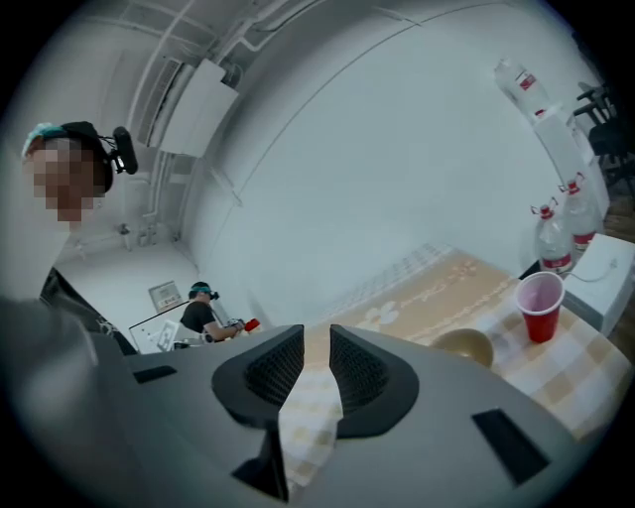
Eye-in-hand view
<question>Compare the depth of point x=343, y=294 and point x=190, y=176. Which is farther?</question>
<answer>point x=190, y=176</answer>
<question>What distance is point x=360, y=278 from the camera at?</question>
<answer>about 105 cm</answer>
<question>Can you tell how far point x=198, y=275 is from the camera?</question>
<answer>about 226 cm</answer>
<question>Does point x=307, y=364 appear deeper in the image than point x=256, y=227? Write 1 for yes and 0 for no.</question>
<answer>0</answer>
<question>Depth reading at point x=451, y=221?</question>
<answer>about 72 cm</answer>
<question>Not the pixel distance, the real one: how far is point x=451, y=221 from point x=190, y=176?</question>
<answer>about 290 cm</answer>
